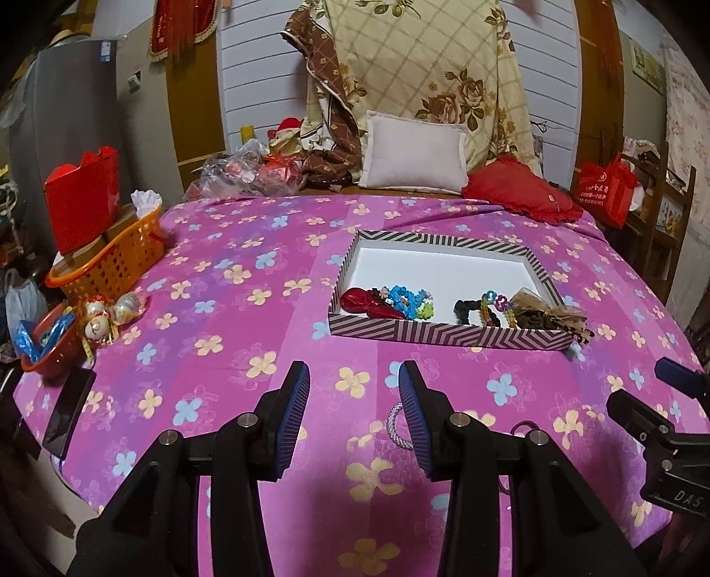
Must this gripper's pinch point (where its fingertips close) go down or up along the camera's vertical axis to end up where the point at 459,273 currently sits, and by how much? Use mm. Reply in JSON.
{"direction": "up", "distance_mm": 76}

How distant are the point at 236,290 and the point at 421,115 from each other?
1.017m

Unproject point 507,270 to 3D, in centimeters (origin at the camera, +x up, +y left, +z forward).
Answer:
(4.8, -27.2, 43.2)

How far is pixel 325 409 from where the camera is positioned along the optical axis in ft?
0.830

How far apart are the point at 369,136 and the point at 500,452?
112.5cm

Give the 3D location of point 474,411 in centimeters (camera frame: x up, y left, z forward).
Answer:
(-11.5, -12.1, 24.1)

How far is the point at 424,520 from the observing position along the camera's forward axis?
16.1cm

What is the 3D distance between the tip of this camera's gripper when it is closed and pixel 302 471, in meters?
0.145

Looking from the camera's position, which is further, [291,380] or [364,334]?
[364,334]

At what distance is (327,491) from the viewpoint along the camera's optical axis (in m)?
0.188

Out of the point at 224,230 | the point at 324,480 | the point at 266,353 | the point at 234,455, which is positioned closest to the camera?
the point at 234,455

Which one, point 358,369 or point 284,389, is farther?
point 358,369

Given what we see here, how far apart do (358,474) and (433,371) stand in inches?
5.42

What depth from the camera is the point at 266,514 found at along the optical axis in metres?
0.167

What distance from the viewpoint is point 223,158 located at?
88.7 centimetres

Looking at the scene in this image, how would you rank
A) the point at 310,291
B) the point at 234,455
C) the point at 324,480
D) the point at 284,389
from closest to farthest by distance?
the point at 234,455
the point at 284,389
the point at 324,480
the point at 310,291

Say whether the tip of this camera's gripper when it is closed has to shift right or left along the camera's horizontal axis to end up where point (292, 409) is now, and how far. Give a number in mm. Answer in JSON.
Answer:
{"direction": "left", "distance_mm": 23}

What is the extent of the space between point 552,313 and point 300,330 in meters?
0.327

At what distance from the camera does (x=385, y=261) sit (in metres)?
0.458

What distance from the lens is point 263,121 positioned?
1.019 m

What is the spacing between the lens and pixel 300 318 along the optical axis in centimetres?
35.9

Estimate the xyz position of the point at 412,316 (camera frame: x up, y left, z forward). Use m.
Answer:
(-0.022, -0.068, 0.325)

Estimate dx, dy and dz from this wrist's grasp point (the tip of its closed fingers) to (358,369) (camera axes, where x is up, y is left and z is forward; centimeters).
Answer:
(-4.4, -0.4, 16.2)

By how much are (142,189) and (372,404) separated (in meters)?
1.849

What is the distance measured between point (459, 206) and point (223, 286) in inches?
21.97

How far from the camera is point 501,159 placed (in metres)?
0.864
